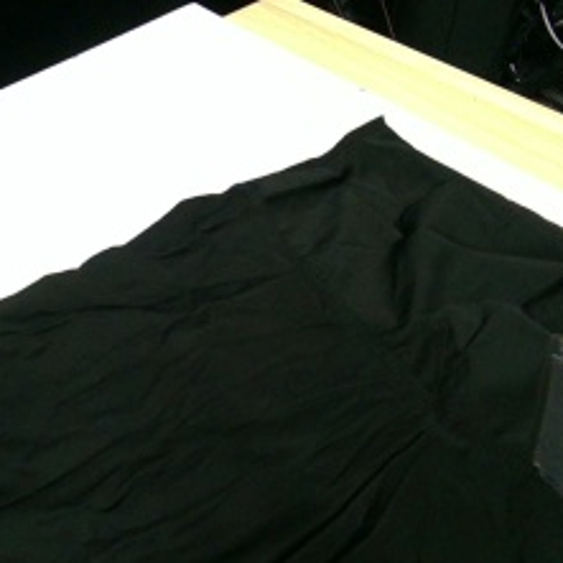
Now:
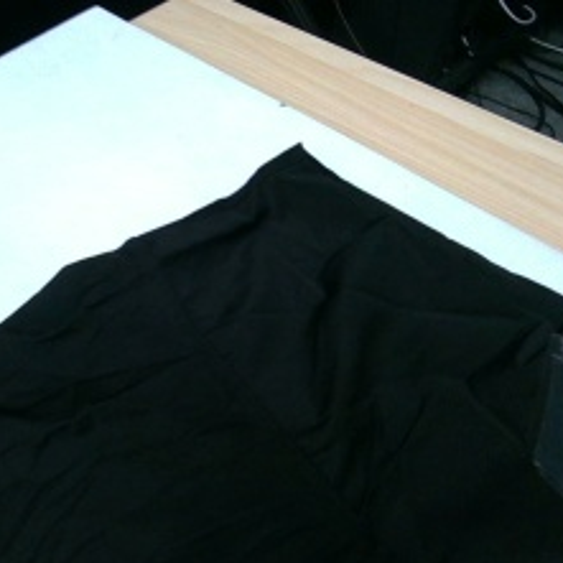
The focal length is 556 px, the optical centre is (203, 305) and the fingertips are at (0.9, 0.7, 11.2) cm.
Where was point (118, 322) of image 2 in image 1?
[228, 245]
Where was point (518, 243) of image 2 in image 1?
out of view
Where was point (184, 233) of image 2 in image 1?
[282, 181]
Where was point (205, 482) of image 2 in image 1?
[304, 364]
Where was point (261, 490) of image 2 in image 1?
[350, 371]
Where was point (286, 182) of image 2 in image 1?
[369, 146]
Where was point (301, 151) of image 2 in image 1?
[382, 123]
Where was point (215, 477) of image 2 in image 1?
[312, 361]
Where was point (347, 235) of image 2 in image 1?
[421, 191]
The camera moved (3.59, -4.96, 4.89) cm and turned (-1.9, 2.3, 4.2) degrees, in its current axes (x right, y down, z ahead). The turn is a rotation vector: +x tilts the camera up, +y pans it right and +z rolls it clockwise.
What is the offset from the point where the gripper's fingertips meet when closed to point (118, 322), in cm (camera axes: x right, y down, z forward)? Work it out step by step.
In image 1: (228, 245)
Lens distortion: small
Without the rotation = (228, 245) rotated by (1.9, -2.3, -4.2) degrees = (201, 225)
Parallax in y = 225 - 322 = -97 px
Pixels from centre = 225 - 305 = -80 px
Depth = (focal length · move down - pixels from centre · move ahead) / parallax = (556 · (-4.96) - (-80) · 4.89) / (-97) = (-2757.76 - (-391.2)) / (-97) = -2366.56 / (-97) = 24.4 cm
Right of the camera = (x - centre x) · depth / focal length = (118 - 203) · 24.4 / 556 = -3.7 cm
Down from the camera = (y - centre y) · depth / focal length = (322 - 305) · 24.4 / 556 = 0.7 cm
From the fingertips = (right, down, depth) - fingertips = (-3.7, 0.7, 24.4) - (0.9, 0.7, 11.2) = (-4.6, 0.0, 13.2) cm
Would closing now pinch that exact spot? no
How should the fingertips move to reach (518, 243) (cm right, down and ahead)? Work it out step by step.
In image 1: out of view, so can't triangulate
Depth ≈ 25.5 cm
Right of the camera ≈ 14.6 cm
Down from the camera ≈ -2.9 cm
From the fingertips = (right, down, depth) - fingertips = (14.6, -2.9, 25.5) - (0.9, 0.7, 11.2) = (13.7, -3.6, 14.3) cm
Would closing now pinch that exact spot? no
